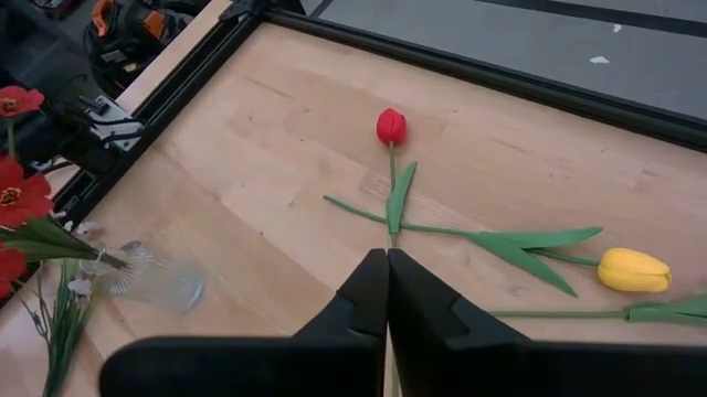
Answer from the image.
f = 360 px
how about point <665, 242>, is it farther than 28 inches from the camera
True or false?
False
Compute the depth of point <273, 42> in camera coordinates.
Approx. 24.0 inches
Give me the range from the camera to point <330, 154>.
Approx. 18.1 inches
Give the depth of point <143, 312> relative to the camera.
Approx. 17.5 inches
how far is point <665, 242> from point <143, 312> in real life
Approx. 22.1 inches
